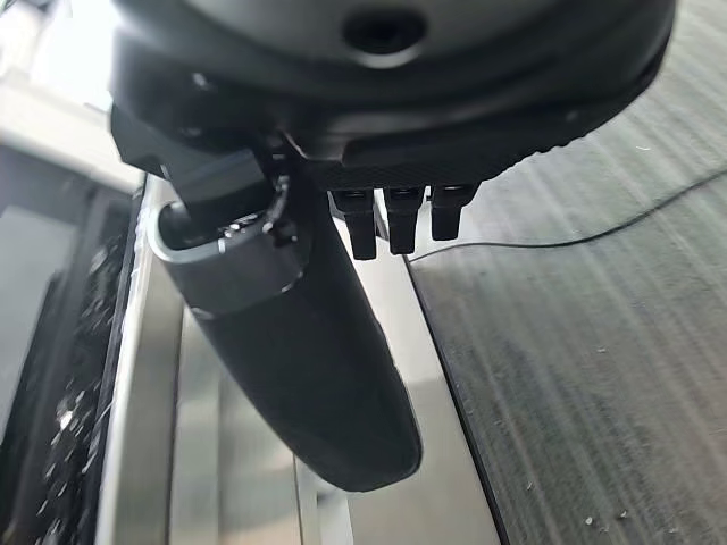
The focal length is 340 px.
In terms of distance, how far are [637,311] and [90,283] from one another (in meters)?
0.674

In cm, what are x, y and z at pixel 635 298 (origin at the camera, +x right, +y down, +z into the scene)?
(40.2, 2.0, 50.9)

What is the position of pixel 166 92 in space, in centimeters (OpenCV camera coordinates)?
(-2.6, -2.5, 4.5)

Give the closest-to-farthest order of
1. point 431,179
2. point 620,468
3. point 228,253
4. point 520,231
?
point 228,253 → point 431,179 → point 620,468 → point 520,231

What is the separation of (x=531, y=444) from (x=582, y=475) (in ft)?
0.253

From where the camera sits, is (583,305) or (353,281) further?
(583,305)

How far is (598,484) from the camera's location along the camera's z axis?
0.482m

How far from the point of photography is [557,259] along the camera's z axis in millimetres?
606

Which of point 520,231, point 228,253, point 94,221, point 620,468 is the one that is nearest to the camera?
point 228,253

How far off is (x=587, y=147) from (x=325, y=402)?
0.744 m

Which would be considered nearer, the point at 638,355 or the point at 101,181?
the point at 101,181

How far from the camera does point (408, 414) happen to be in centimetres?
8.6

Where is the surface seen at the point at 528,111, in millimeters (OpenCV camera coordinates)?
(23, -25, 48)

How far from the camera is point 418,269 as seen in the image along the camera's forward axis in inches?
32.84

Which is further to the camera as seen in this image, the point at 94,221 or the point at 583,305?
the point at 583,305

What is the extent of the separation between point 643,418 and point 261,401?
0.588 metres

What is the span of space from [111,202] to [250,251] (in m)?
0.396

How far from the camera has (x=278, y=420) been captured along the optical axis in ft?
0.231

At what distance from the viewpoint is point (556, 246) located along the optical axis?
2.013ft

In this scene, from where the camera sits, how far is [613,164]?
0.582 meters

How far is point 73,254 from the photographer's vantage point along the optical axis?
300 millimetres

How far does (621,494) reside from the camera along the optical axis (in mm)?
460

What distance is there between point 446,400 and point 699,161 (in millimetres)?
527
